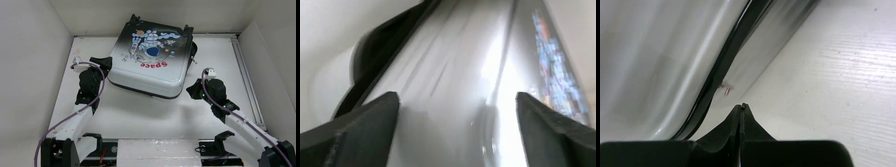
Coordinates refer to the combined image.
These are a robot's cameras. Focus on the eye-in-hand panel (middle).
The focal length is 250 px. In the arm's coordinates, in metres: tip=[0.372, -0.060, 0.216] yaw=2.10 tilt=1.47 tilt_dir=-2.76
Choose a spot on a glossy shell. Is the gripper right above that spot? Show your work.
Glossy shell: pixel (471, 41)
Where the gripper would land: (434, 103)
Offset right in the image ≈ 0.016 m
Offset up in the image ≈ 0.051 m
Image right, in the arm's axes = (cos(yaw), sin(yaw)) = (cos(2.10), sin(2.10)) = (-0.505, 0.863)
Image up, in the arm's axes = (-sin(yaw), cos(yaw)) = (-0.863, -0.505)
Move = offset right × image right + offset up × image up = 0.016 × (-0.505, 0.863) + 0.051 × (-0.863, -0.505) = (-0.052, -0.012) m
Goal = tip + move = (0.372, -0.060) + (-0.052, -0.012) = (0.320, -0.072) m
Distance to move = √((-0.052)² + (-0.012)²) = 0.053 m
Lined up (within 0.02 m)? 0.053 ≥ 0.02, so no
